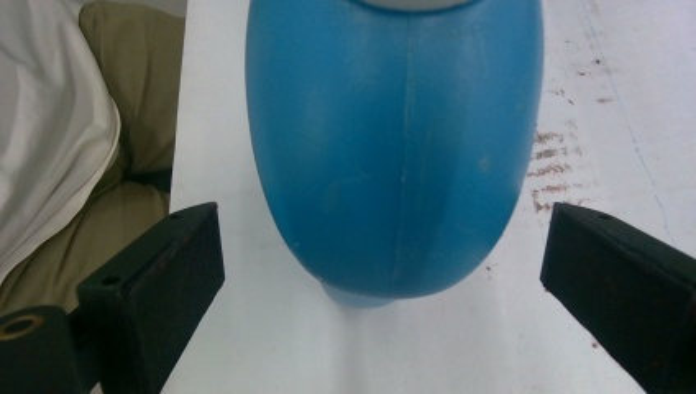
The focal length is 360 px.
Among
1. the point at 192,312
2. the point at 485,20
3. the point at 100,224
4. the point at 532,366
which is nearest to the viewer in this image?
the point at 485,20

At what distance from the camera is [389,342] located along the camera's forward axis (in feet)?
0.647

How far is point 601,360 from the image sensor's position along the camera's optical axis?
194mm

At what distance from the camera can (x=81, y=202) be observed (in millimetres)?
322

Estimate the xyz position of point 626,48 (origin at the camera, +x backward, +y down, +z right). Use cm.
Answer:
(-25.7, -10.7, 20.2)

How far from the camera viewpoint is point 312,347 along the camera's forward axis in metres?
0.196

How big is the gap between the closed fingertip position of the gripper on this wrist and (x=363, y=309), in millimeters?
107

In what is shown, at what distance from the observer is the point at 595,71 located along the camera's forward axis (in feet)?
0.822

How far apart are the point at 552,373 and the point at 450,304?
6.3cm

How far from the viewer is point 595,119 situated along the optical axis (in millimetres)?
239

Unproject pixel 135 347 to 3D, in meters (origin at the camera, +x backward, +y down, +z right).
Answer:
(-0.060, 0.025, -0.036)

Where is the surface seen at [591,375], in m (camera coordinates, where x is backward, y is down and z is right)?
(-0.191, 0.097, 0.132)

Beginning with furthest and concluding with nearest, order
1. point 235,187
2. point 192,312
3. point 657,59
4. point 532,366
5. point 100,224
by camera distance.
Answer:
point 100,224 → point 657,59 → point 235,187 → point 532,366 → point 192,312

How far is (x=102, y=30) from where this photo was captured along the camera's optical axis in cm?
35.2

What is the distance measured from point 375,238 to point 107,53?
0.409m

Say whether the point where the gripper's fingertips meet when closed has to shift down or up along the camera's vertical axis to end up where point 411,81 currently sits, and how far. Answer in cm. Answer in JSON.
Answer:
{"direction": "up", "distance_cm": 2.2}

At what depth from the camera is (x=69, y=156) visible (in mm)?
320

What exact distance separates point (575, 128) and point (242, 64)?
0.768ft

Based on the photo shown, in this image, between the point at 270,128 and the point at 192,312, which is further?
the point at 192,312

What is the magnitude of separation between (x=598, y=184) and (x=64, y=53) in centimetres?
44.7

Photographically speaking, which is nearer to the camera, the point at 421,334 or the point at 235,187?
the point at 421,334

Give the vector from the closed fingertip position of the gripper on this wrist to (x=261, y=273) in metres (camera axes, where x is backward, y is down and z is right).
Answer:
(-0.097, 0.039, -0.059)

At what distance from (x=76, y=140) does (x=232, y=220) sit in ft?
0.708

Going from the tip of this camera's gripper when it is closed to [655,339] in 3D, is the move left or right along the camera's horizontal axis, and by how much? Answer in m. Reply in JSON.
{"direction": "right", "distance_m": 0.047}

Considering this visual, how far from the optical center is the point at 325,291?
0.205 meters

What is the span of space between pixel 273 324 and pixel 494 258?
134 millimetres

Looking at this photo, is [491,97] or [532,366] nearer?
[491,97]
